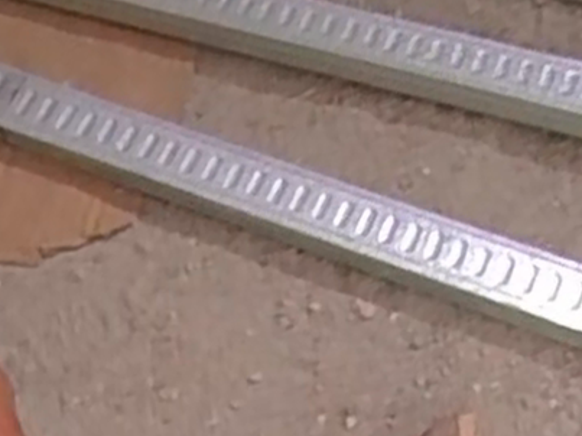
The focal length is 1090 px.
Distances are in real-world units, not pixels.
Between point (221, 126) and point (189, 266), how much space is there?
0.09m

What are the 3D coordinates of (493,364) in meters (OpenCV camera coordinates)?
(0.096, 0.069, 0.510)

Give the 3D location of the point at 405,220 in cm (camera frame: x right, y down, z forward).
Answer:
(5.5, 0.1, 52.7)

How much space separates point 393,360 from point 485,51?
16.9cm

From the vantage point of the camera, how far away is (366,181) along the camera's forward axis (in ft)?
1.83

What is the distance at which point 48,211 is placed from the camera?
56.8 cm

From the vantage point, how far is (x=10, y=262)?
56.1 cm

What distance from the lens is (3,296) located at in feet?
1.83

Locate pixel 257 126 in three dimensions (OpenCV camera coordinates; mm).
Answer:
(-18, -49, 588)

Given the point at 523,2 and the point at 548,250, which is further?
the point at 523,2

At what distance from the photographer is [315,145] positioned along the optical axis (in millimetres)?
573

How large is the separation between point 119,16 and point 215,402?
22.6 centimetres

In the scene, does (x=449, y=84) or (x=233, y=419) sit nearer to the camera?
(x=233, y=419)

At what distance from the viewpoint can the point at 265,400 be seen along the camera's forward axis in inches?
20.21

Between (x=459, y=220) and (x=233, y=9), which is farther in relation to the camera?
(x=233, y=9)

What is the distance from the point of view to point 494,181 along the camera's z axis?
55.6cm

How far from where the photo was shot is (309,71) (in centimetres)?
58.8

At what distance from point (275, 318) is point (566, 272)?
142 mm

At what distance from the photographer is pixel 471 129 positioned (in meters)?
0.57

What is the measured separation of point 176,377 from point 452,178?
171mm

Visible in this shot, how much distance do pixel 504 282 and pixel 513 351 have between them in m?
0.04
